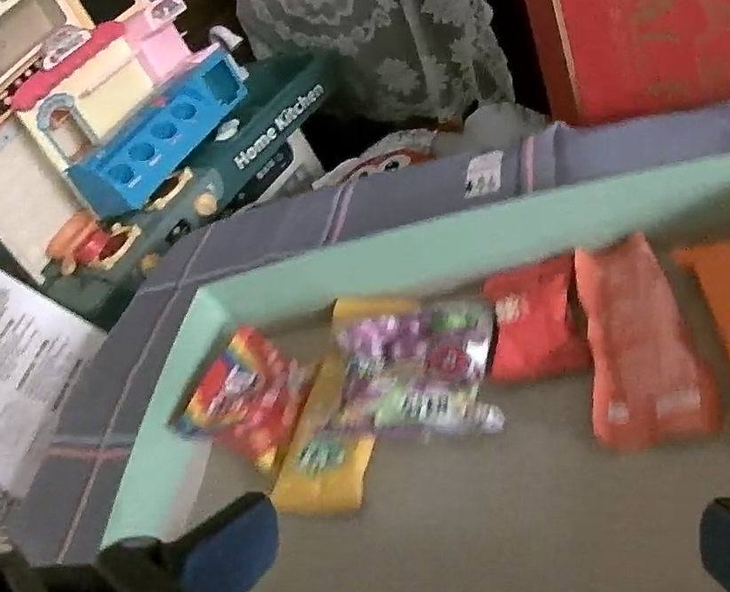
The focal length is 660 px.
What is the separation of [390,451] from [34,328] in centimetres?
50.0

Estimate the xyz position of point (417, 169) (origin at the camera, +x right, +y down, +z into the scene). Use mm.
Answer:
(39, -100, 512)

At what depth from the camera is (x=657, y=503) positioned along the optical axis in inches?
9.54

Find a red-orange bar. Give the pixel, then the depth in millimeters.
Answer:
(643, 353), 279 millimeters

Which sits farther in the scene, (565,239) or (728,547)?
(565,239)

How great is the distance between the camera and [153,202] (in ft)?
2.808

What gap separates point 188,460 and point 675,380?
0.278 meters

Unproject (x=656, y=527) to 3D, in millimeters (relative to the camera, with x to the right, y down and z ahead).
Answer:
(116, 94, 235)

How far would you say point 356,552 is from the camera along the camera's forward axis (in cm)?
29.9

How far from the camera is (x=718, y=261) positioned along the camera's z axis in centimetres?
28.3

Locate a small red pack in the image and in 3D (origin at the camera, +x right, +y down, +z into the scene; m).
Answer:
(537, 327), at (0.085, 0.015, 0.317)

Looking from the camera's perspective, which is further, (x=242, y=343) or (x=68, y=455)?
(x=68, y=455)

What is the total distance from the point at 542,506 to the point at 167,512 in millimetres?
214

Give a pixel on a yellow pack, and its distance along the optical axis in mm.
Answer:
(325, 468), 328 mm

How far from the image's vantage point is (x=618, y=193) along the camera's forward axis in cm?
31.5

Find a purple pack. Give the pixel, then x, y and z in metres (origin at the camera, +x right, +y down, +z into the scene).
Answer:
[418,371], at (0.025, 0.036, 0.313)

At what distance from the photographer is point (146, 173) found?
849mm

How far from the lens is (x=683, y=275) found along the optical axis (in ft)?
1.018

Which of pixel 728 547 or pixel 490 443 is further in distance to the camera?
pixel 490 443

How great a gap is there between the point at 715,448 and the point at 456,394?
118 millimetres

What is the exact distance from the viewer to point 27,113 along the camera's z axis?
78.9 cm
